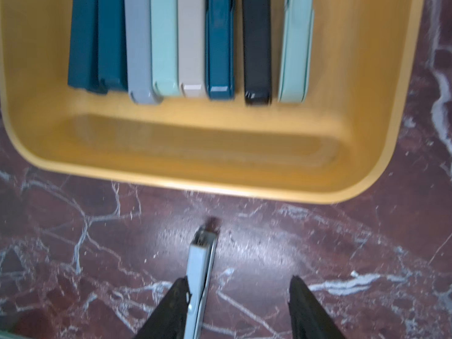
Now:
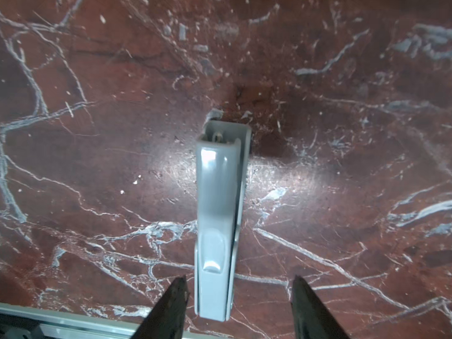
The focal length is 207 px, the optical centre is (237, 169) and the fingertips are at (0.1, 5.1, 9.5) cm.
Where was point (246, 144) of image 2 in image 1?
[213, 244]
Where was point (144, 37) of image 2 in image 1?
[175, 192]
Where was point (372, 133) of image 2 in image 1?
[273, 245]
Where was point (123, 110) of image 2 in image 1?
[158, 219]
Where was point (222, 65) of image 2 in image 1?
[206, 207]
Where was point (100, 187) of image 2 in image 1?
[134, 256]
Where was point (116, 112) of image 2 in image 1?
[154, 220]
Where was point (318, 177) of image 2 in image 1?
[250, 264]
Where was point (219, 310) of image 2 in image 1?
out of view
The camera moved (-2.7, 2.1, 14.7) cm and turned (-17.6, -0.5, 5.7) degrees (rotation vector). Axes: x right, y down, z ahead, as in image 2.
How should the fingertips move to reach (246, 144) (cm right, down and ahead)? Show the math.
In image 1: (213, 244)
Lens distortion: small, but non-square pixels can throw off triangulation
Depth by eye ≈ 11.4 cm
Right of the camera = (x - centre x) × depth / focal length = (246 - 237) × 11.4 / 207 = 0.5 cm
Down from the camera = (y - centre y) × depth / focal length = (144 - 169) × 11.4 / 207 = -1.4 cm
From the fingertips = (right, down, depth) - fingertips = (0.5, -1.4, 11.4) - (0.1, 5.1, 9.5) = (0.4, -6.5, 1.9) cm
Between the fingers? no
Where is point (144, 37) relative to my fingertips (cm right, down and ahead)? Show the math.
In image 1: (175, 192)
Lens distortion: small, but non-square pixels can throw off triangulation
Depth by eye ≈ 11.3 cm
Right of the camera ≈ -5.1 cm
Down from the camera ≈ -6.7 cm
From the fingertips = (right, down, depth) - fingertips = (-5.1, -6.7, 11.3) - (0.1, 5.1, 9.5) = (-5.2, -11.8, 1.8) cm
Between the fingers? no
